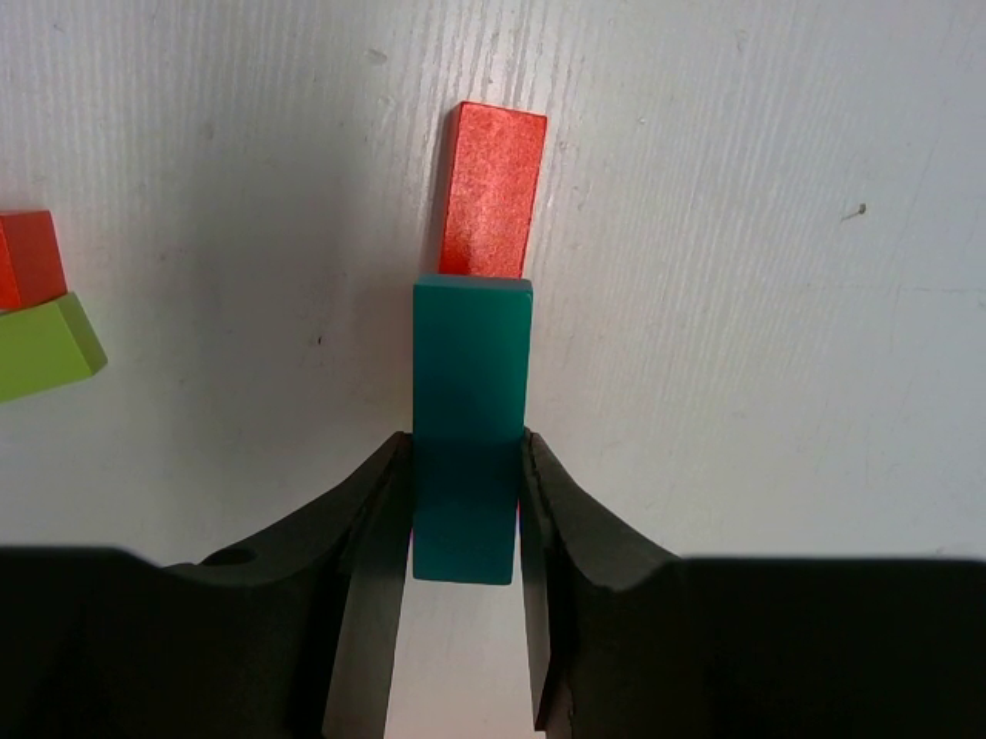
Suppose the teal bar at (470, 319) was accidentally set down in the green block at (50, 345)'s spot. To return it, should it go left or right in this view?

right

Which would a vertical shutter slit moving right-to-left across the frame expose first, the teal bar or the green block at (50, 345)?

the teal bar

